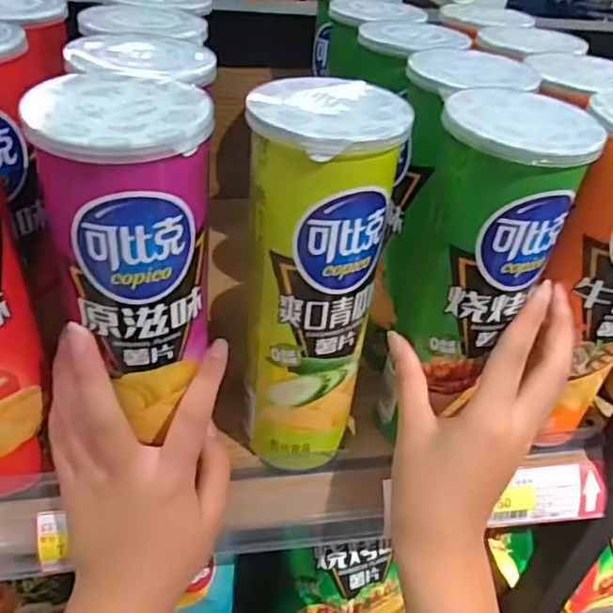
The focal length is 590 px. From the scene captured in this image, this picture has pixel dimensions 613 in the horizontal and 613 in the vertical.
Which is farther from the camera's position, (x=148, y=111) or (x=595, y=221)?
(x=595, y=221)

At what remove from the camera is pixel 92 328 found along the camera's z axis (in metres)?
0.268

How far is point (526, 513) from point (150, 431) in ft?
0.802

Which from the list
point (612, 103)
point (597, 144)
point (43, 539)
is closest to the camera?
point (597, 144)

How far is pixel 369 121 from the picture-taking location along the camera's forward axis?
0.242 meters

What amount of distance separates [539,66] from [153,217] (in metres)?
0.243

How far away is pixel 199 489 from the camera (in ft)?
1.047

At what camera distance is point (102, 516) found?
302 millimetres

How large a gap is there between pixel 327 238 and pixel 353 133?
0.152ft

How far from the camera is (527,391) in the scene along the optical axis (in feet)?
0.980

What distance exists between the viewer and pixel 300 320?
0.284 meters

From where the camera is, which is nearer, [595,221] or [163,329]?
[163,329]

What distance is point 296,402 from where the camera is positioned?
0.318m

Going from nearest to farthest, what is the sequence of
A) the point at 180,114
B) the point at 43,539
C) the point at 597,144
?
the point at 180,114 → the point at 597,144 → the point at 43,539

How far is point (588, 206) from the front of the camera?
11.73 inches

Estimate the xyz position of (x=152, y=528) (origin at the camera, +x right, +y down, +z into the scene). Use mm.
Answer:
(-77, 111, 298)

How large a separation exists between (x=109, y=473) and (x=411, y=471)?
0.495ft

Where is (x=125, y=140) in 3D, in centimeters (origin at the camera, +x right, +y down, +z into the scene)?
(-6.4, -5.9, 21.0)

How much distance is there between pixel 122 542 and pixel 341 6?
1.242 feet

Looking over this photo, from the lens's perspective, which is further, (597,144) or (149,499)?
(149,499)

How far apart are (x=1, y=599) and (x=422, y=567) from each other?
38.2 cm

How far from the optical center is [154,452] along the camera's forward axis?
301 millimetres

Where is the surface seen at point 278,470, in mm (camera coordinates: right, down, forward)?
(-17, 99, 359)
